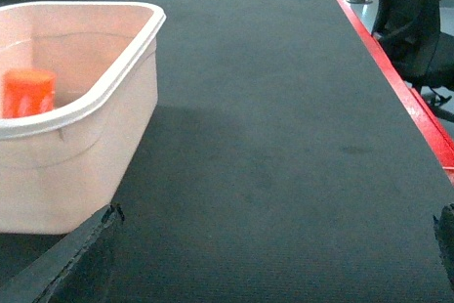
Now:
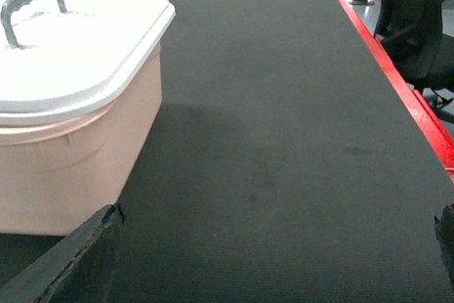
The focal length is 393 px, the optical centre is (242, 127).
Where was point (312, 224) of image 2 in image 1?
[309, 224]
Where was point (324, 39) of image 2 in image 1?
[322, 38]
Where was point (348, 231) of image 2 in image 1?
[345, 231]
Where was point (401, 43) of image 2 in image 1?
[399, 41]
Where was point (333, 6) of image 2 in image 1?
[331, 5]
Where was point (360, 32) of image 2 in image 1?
[358, 31]
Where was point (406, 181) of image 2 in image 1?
[404, 180]
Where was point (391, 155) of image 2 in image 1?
[388, 155]
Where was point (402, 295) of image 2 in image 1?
[400, 296]
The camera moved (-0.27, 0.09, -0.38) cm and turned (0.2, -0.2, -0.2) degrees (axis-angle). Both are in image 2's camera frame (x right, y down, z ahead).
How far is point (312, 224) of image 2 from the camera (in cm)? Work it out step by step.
Same point in image 1: (309, 224)
Lens distortion: small
With the camera's turn undone = (309, 224) rotated by (-0.2, 0.2, 0.2) degrees = (310, 226)
Shift in x = 310 - 312 = -2 px, too small to triangulate
Estimated depth ~ 40.4 cm
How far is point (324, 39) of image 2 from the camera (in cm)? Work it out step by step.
Same point in image 1: (322, 38)
Lens distortion: small
With the camera's turn undone = (322, 38) rotated by (-0.2, 0.2, 0.2) degrees = (324, 40)
Shift in y = 40 - 39 = 1 px, too small to triangulate
Estimated depth ~ 89.0 cm
